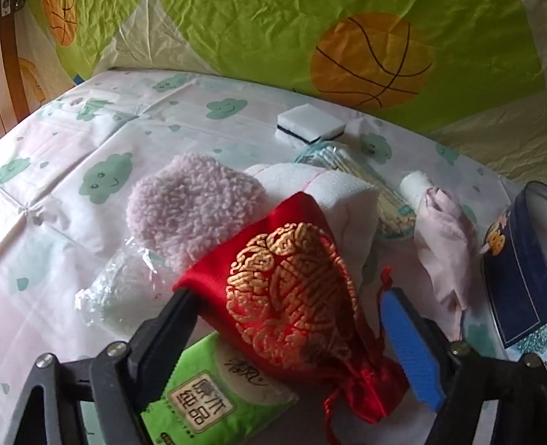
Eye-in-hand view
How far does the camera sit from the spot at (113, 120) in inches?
10.8 in.
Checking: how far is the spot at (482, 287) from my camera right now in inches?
7.3 in.
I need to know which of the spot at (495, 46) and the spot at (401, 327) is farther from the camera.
The spot at (495, 46).
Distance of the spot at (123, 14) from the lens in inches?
11.4 in.
